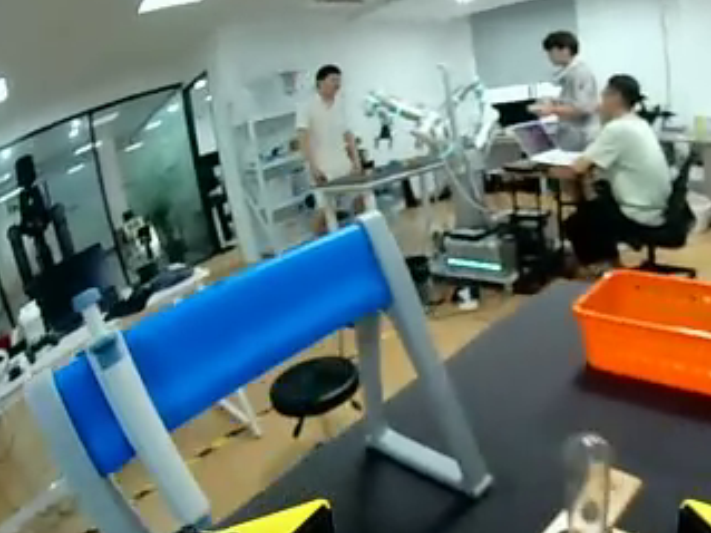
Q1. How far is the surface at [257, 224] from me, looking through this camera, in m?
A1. 4.930 m

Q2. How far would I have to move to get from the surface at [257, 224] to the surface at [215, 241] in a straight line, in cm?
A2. 131.5 cm

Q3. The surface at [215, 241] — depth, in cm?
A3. 597.4 cm

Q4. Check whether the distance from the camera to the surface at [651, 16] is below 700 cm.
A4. Yes

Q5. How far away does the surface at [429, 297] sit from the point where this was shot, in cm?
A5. 281.1 cm

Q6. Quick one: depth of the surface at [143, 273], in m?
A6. 1.956 m

